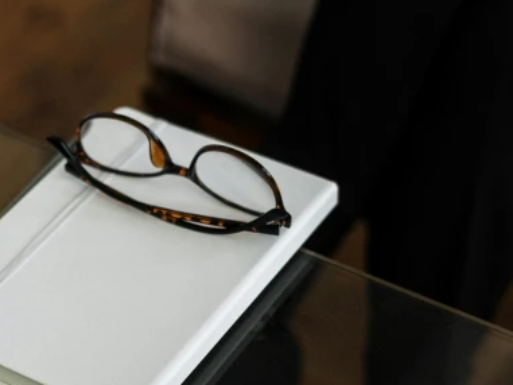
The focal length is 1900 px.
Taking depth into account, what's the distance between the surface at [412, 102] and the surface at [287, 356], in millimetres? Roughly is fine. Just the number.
352

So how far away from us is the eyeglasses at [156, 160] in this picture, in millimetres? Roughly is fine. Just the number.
1132

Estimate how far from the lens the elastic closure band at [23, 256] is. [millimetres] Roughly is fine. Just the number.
1087

